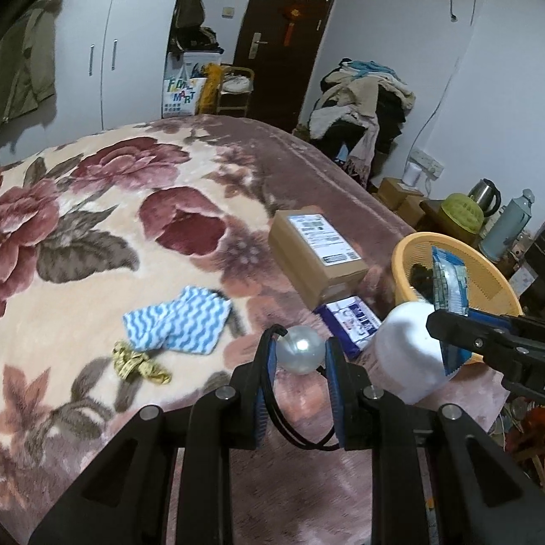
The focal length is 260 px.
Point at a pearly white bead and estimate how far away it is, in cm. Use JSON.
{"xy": [299, 350], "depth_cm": 10.8}
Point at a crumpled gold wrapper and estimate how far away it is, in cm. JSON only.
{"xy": [139, 367], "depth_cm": 25.3}
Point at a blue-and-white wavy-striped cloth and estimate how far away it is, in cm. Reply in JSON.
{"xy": [179, 323], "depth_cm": 29.0}
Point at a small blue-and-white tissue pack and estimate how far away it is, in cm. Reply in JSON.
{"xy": [353, 321], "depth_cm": 38.3}
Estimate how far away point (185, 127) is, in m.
0.816
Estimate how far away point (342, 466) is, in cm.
24.4
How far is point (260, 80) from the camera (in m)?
1.753
